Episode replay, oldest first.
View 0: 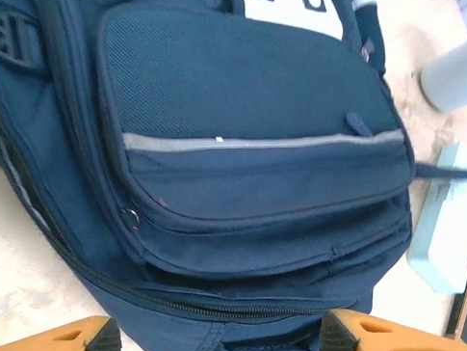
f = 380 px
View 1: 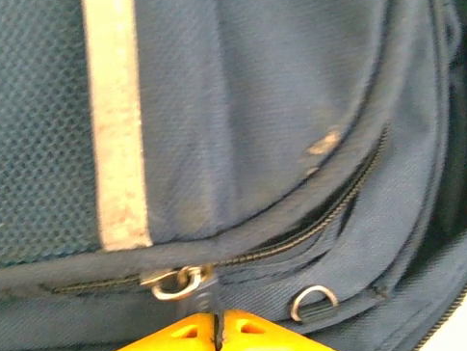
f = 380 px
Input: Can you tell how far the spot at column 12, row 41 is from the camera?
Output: approximately 74 millimeters
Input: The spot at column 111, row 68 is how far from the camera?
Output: approximately 74 millimeters
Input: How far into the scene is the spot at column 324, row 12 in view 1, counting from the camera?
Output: approximately 95 millimeters
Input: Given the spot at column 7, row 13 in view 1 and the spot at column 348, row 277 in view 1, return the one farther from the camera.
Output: the spot at column 348, row 277 in view 1
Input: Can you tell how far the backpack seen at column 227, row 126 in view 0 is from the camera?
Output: approximately 226 millimeters
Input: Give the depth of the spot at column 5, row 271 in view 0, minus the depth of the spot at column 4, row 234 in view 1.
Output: 130 millimeters
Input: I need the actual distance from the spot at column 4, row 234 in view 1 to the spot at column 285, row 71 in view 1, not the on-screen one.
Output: approximately 72 millimeters
